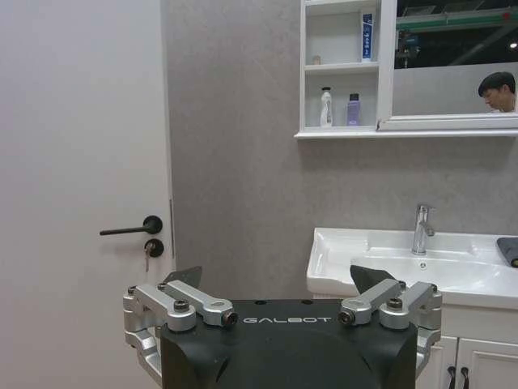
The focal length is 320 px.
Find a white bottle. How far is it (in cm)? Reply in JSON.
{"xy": [326, 117], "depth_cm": 115.4}
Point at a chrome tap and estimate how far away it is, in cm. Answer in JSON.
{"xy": [423, 228], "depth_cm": 112.4}
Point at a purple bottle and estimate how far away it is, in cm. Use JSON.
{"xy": [353, 105], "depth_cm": 112.1}
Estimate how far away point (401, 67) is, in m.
1.068
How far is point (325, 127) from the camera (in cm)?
114.8
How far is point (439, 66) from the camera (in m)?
1.047
